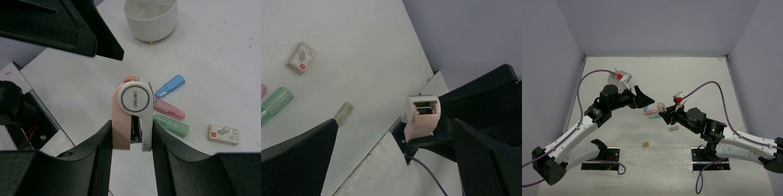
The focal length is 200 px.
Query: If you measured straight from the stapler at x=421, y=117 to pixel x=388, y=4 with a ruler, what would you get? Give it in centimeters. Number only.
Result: 54.8
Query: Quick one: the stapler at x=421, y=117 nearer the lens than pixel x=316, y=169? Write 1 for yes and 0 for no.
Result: 0
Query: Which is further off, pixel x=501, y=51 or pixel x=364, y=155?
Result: pixel x=501, y=51
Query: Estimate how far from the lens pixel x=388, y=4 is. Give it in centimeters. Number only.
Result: 62.5
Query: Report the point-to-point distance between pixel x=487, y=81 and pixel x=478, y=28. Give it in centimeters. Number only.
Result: 52.6
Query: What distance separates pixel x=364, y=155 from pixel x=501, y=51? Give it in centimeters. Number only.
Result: 55.4
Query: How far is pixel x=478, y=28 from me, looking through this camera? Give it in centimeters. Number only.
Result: 64.6
